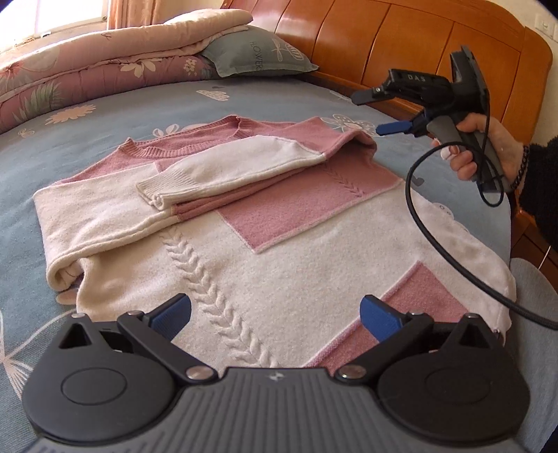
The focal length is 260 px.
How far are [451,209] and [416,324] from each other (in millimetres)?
379

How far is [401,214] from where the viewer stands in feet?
1.00

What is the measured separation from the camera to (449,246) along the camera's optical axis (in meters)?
0.28

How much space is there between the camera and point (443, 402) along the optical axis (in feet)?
0.13

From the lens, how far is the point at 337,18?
752mm

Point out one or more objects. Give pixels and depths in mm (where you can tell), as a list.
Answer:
- folded quilt (87,76): 504 mm
- grey-green pillow (255,52): 726 mm
- wooden headboard (401,41): 632 mm
- black cable (439,250)

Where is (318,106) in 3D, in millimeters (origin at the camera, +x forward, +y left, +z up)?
(654, -117, 358)

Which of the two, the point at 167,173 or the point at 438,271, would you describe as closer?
the point at 438,271

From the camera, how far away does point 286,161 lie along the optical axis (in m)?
0.31

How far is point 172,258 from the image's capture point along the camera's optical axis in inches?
7.72

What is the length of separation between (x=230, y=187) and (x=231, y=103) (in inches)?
15.34

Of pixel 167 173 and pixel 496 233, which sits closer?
pixel 167 173

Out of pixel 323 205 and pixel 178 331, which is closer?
pixel 178 331

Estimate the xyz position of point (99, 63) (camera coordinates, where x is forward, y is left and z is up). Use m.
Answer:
(0.526, 0.543, 0.528)

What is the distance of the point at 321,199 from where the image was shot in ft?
0.95

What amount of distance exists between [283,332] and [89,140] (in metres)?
0.44

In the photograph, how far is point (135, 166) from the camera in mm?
289

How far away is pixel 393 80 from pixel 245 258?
0.748 feet
